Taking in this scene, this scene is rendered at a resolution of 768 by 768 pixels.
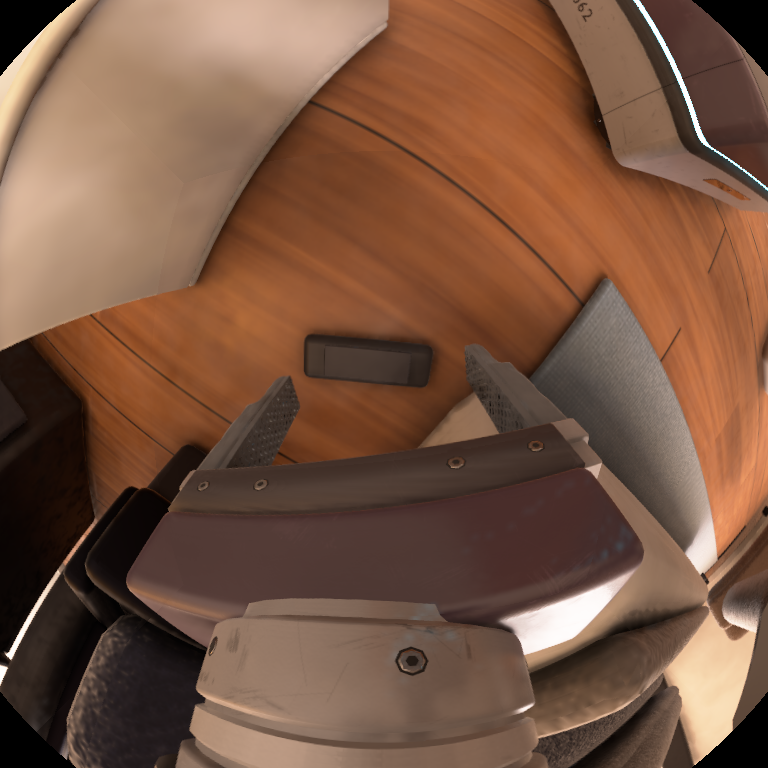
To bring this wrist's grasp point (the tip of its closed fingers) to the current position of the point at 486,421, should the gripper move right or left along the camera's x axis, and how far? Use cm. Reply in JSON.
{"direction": "right", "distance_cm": 9.2}

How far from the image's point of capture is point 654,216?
0.240m

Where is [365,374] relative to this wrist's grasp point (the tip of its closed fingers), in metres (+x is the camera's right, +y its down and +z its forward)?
(-0.016, -0.006, 0.125)

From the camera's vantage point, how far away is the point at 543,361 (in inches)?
12.59

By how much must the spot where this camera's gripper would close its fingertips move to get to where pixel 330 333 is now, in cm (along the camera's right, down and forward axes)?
(-5.5, -5.1, 12.9)

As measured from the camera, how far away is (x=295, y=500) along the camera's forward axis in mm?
64

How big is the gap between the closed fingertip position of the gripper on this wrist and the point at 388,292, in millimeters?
144

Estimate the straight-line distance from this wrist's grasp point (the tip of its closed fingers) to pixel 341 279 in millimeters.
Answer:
154

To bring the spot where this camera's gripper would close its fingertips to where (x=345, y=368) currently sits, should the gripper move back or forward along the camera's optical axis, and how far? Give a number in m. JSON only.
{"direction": "forward", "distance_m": 0.122}

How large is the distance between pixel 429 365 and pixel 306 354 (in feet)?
0.430

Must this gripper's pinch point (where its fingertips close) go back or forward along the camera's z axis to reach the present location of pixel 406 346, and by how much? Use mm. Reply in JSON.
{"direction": "forward", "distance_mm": 119}

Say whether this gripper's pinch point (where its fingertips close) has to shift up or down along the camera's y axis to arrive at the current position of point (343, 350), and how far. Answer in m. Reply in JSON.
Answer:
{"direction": "up", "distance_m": 0.030}

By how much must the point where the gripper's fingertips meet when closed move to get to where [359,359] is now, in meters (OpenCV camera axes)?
(-0.022, -0.021, 0.119)

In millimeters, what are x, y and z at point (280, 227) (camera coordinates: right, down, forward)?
(-108, -164, 268)

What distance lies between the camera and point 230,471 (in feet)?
0.256

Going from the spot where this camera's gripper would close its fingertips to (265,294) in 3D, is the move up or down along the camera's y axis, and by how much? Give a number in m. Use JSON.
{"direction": "up", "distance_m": 0.094}

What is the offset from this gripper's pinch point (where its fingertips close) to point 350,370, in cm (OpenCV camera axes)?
(-3.2, -1.0, 12.3)

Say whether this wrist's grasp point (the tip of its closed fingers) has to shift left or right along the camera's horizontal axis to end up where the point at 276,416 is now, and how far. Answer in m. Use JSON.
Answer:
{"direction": "left", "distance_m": 0.055}

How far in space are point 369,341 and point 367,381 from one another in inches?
1.72

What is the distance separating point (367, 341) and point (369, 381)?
4.4cm
